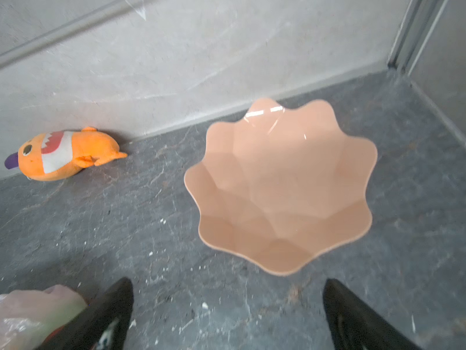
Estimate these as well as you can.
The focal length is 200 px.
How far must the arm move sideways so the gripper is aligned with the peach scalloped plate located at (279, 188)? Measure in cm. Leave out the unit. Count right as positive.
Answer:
7.6
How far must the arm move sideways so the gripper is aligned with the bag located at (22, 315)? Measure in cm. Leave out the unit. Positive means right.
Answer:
-25.7
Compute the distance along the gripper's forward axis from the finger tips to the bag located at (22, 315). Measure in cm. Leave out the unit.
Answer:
7.7
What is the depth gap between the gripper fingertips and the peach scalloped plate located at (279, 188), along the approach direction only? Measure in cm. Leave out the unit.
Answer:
22.1
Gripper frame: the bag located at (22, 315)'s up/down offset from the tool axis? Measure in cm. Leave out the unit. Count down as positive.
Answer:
16.2
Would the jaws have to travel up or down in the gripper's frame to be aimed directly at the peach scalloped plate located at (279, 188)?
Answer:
down
